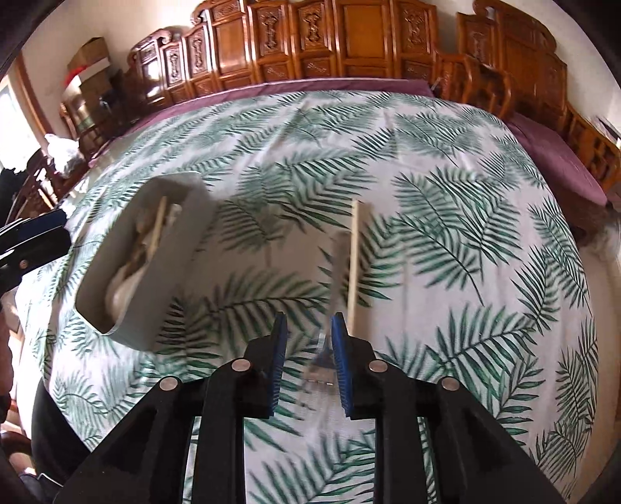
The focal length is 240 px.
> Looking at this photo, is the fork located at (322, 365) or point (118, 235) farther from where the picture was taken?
point (118, 235)
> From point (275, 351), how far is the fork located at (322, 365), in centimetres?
roughly 9.8 cm
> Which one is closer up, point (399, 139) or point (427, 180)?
point (427, 180)
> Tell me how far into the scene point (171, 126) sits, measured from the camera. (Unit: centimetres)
roughly 54.5 cm
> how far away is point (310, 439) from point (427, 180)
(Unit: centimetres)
roughly 30.6 cm
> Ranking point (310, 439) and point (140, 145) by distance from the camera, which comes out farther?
point (140, 145)
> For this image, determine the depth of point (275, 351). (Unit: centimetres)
roughly 8.7 cm
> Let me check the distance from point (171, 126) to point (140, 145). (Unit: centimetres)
roughly 11.4 cm
